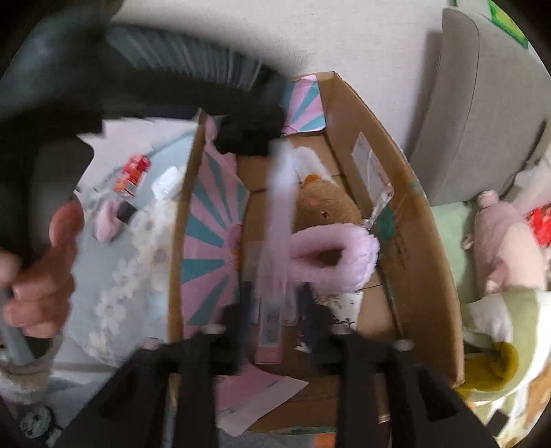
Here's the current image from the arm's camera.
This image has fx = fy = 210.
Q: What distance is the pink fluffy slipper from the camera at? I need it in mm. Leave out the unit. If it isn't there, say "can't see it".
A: 152
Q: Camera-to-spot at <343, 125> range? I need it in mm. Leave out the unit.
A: 200
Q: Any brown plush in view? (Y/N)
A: Y
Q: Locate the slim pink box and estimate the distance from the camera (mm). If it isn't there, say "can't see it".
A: <275, 268>, 116 millimeters
